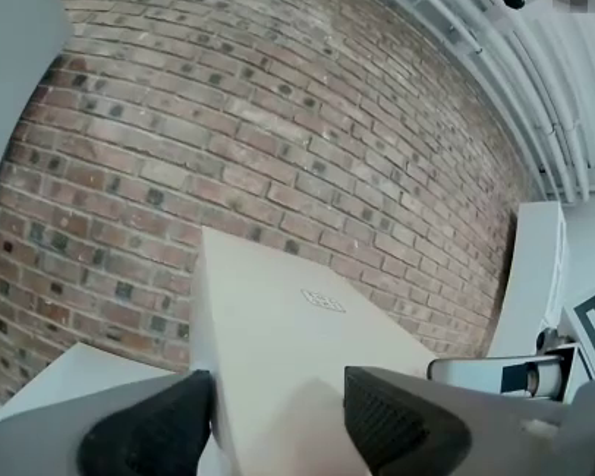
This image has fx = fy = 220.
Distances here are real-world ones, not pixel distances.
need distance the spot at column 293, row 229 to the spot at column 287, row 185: My estimate is 115 millimetres.
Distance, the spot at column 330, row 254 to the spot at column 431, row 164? Close to 576 millimetres.
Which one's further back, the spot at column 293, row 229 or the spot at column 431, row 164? The spot at column 431, row 164 is deeper.
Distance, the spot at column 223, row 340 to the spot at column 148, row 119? My estimate is 582 millimetres.
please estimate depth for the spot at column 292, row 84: That's 582 millimetres.
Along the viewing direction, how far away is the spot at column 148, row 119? I'd say 440 millimetres.
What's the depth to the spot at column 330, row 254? The spot at column 330, row 254 sits about 618 millimetres away.
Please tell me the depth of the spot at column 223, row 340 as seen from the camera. Close to 93 millimetres.
